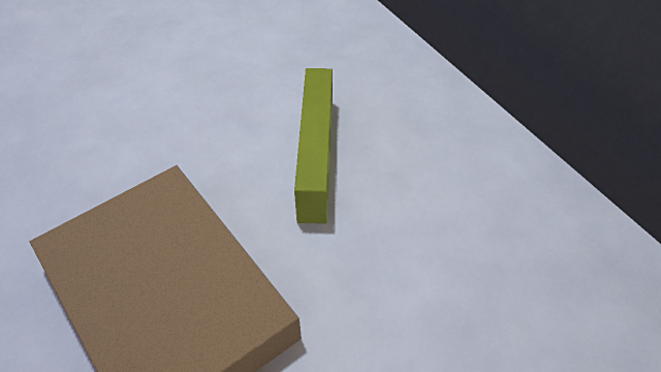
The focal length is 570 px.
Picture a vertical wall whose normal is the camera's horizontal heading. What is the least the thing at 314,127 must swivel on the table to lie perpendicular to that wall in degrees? 2
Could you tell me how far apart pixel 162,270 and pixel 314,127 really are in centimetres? 19.0
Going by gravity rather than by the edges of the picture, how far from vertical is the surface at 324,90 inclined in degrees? 89
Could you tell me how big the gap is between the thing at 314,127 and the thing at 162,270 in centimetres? 6.3
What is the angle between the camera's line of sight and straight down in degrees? 39
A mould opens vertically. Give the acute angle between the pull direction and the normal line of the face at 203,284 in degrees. 0
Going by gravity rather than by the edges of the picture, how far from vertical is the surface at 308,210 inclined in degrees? 0
